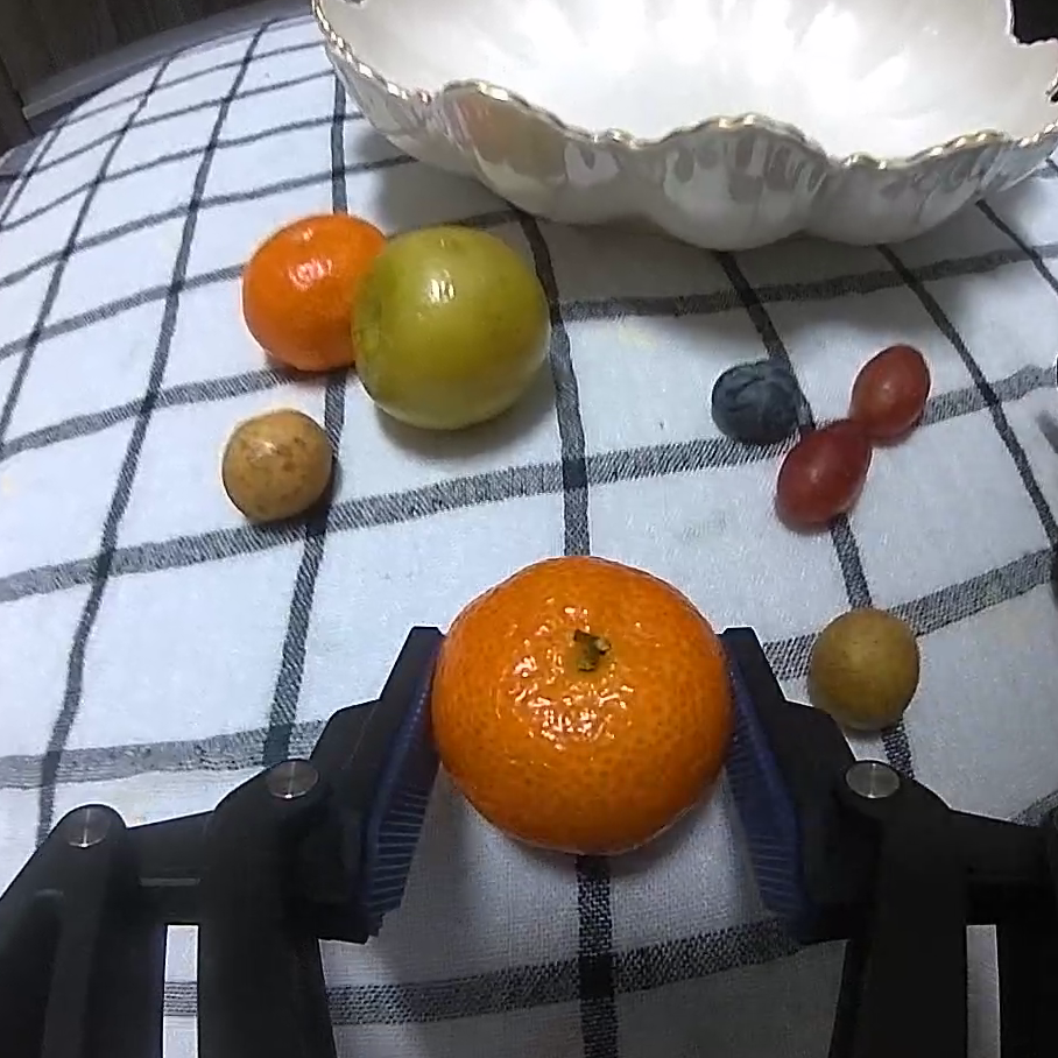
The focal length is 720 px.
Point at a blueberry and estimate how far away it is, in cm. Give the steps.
Location: (755, 401)
Endpoints: (711, 414), (802, 394)
Size in pixels = sqrt((802 - 711)**2 + (414 - 394)**2) = 93 px
Physical size ~ 2.3 cm
Depth = focal length * physical size / size in pixels = 720 * 2.3 / 93 = 17.8 cm
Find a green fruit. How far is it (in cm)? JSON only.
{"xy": [450, 324], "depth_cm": 14.8}
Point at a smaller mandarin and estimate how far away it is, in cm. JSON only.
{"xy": [308, 287], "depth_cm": 17.0}
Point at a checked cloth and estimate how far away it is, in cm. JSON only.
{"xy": [65, 604], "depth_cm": 14.5}
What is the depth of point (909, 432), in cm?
17.4
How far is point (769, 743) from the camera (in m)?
0.08
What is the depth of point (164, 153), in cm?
27.2
